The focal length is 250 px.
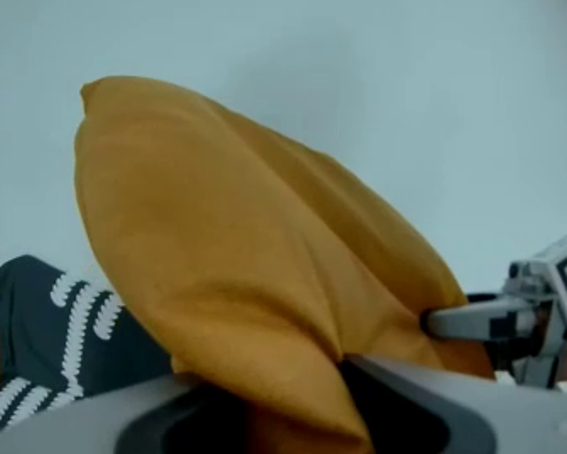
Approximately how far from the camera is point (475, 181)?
2.132 ft

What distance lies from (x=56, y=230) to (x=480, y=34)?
49.31 inches

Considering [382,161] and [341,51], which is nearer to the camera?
[341,51]

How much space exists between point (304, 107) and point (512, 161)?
722 millimetres

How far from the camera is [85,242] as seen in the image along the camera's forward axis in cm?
52.4

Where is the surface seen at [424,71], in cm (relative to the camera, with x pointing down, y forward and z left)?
(-39.7, 53.5, -35.2)

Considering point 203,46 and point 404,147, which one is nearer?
point 203,46

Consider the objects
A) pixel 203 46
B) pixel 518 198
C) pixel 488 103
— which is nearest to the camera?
pixel 203 46

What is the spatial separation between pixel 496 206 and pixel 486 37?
0.536 m

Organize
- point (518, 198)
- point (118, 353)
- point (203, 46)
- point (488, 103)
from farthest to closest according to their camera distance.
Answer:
1. point (518, 198)
2. point (488, 103)
3. point (118, 353)
4. point (203, 46)

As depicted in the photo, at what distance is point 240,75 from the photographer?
0.484 metres

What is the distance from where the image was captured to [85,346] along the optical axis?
1.615 feet

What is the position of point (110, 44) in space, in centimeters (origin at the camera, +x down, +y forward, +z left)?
(-38.7, 41.4, 36.6)

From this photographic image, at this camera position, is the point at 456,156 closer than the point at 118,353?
No

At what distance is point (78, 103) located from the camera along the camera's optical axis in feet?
1.433

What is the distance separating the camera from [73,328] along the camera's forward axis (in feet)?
1.592

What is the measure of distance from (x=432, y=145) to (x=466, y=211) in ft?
0.820

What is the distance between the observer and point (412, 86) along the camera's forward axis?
21.39 inches

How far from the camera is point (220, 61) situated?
0.469m

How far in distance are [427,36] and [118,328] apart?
3.448ft

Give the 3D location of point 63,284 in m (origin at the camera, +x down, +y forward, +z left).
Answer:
(0.135, 0.498, 0.536)

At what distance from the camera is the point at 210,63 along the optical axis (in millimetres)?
467

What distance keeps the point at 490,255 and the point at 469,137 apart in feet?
1.431
